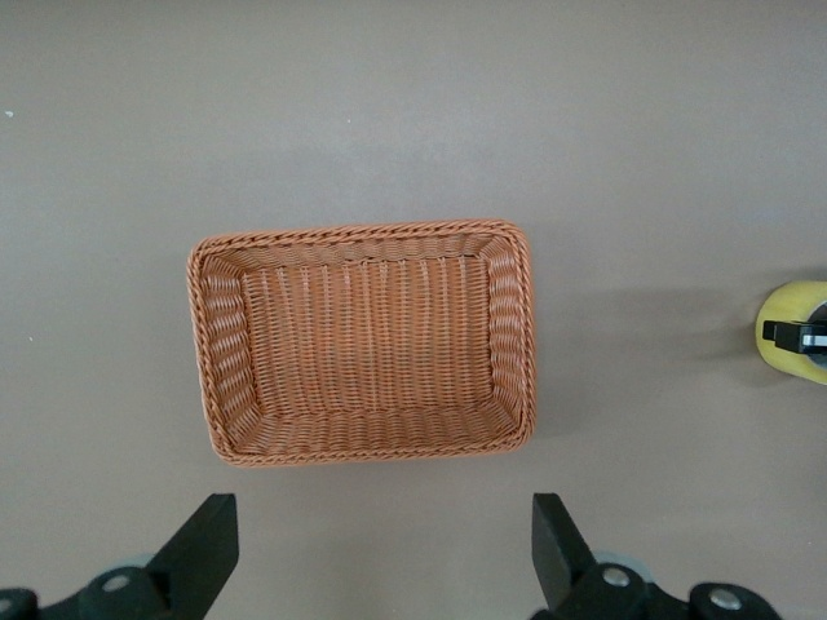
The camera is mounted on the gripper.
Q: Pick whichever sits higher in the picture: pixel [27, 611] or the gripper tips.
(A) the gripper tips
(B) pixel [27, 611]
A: A
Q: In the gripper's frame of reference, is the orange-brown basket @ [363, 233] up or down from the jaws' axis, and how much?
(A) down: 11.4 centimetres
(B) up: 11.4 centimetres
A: B
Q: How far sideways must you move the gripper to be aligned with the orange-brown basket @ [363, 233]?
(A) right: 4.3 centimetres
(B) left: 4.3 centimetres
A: B
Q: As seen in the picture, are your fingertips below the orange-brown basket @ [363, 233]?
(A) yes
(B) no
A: A
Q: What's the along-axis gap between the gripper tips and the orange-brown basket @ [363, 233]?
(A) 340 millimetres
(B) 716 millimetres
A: A
